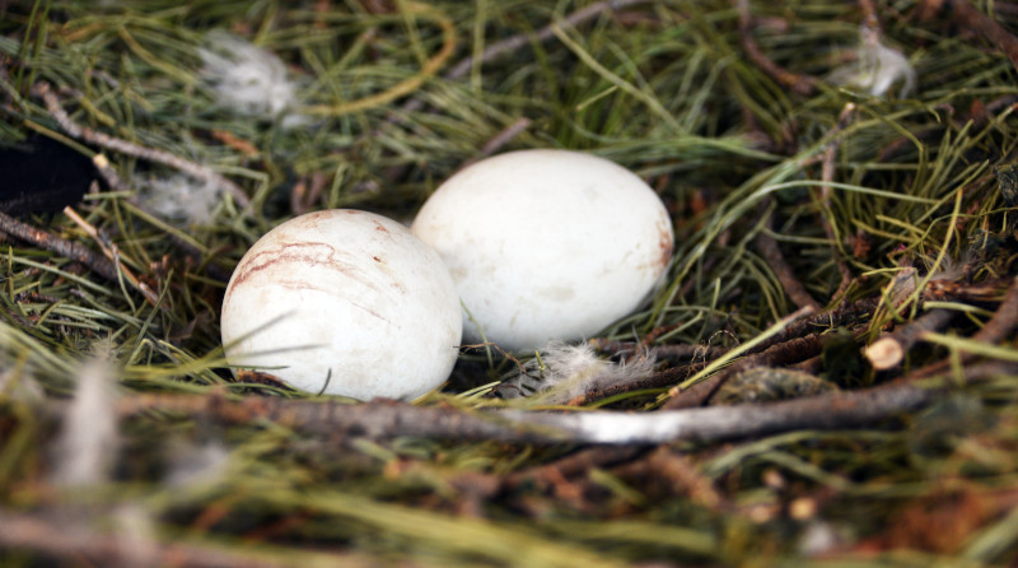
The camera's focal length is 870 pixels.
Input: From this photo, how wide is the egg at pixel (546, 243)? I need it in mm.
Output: 55 mm
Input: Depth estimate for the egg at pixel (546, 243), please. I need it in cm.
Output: 24 cm
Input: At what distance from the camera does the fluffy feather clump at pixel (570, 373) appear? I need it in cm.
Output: 22 cm
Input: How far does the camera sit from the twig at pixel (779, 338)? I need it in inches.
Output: 9 in
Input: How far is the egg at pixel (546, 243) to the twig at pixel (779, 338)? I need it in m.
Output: 0.07 m
